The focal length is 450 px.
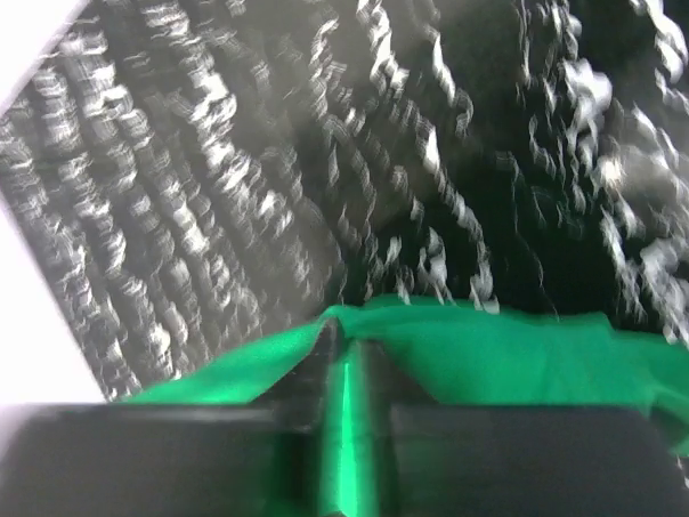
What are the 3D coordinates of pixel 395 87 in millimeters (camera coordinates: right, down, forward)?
(45, -151, 398)

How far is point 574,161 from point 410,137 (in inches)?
5.40

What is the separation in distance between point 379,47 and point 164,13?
0.27 metres

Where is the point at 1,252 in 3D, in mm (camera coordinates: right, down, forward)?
(-593, -10, 774)

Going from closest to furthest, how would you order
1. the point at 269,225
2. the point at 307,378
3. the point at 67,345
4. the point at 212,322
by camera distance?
the point at 307,378 → the point at 269,225 → the point at 212,322 → the point at 67,345

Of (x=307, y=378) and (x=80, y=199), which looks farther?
(x=80, y=199)

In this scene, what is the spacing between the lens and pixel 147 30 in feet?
1.69

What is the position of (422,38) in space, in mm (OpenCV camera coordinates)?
(66, -185, 376)

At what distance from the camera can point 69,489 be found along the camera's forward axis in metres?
0.03

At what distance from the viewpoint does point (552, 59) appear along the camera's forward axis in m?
0.34

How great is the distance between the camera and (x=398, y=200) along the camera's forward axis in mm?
424

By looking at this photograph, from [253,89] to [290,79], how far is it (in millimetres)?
47

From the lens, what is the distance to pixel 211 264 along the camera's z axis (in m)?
0.57

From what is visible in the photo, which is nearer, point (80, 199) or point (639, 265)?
point (639, 265)

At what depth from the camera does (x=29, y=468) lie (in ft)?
0.10

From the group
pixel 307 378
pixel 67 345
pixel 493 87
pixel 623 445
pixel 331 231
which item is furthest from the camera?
pixel 67 345

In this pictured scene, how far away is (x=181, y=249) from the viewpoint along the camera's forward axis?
1.920ft

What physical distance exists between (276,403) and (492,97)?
13.71 inches

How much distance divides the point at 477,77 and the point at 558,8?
7.1 cm

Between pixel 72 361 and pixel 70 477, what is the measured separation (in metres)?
0.91

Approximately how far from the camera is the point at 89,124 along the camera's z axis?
0.61 m

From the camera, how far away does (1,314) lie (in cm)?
74.5

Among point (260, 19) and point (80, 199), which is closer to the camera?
point (260, 19)
